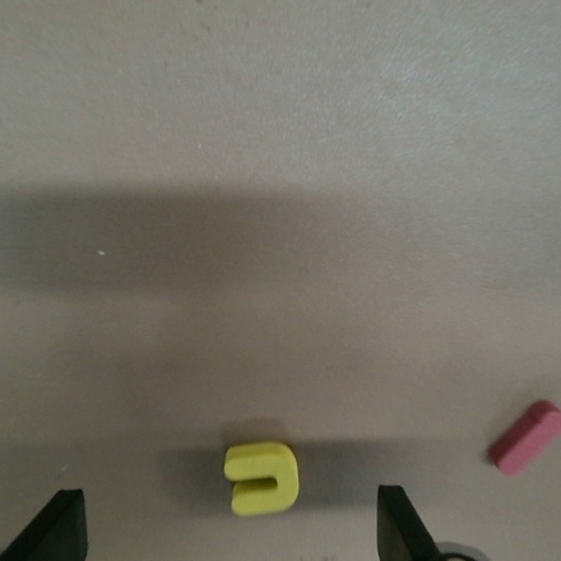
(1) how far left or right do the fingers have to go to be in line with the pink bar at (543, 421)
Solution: 10.4 centimetres to the right to line up with the pink bar at (543, 421).
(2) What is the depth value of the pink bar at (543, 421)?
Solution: 16.5 centimetres, roughly.
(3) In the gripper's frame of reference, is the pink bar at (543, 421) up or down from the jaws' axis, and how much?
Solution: Jog 2.5 centimetres up.
